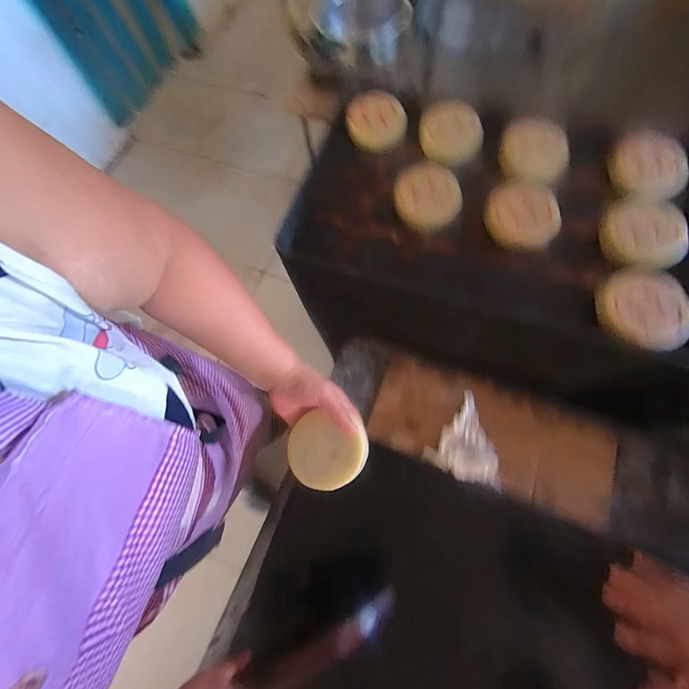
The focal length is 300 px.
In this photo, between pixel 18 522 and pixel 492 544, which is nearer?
pixel 18 522

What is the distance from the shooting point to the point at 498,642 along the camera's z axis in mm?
515

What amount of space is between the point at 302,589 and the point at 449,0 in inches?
99.15

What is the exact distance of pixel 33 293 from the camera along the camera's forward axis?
142mm

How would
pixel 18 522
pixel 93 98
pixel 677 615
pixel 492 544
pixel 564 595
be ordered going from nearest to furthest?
pixel 18 522 → pixel 677 615 → pixel 564 595 → pixel 492 544 → pixel 93 98

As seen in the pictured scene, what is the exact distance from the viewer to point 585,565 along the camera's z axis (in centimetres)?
54.1

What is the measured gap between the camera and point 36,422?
14.3 centimetres

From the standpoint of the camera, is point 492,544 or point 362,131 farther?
point 492,544

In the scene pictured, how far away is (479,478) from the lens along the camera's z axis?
50.8 centimetres

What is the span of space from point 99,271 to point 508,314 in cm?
46.8

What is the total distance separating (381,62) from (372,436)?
4.047 ft

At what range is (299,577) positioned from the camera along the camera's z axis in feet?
1.754

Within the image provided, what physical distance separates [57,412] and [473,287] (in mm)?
461

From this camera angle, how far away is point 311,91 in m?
1.088

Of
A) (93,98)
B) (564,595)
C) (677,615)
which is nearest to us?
(677,615)

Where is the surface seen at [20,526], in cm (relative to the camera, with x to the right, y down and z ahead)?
(-15.5, 8.7, 14.2)

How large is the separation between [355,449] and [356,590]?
33.4cm

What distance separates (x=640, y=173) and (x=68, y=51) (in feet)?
8.886

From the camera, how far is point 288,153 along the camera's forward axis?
1768mm

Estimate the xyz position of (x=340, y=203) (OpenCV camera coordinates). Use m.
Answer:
(-0.008, -0.236, 0.497)

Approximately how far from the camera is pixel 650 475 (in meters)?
0.525

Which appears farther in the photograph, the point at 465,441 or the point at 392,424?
the point at 392,424

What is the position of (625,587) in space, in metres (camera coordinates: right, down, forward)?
(0.421, 0.364, 0.445)
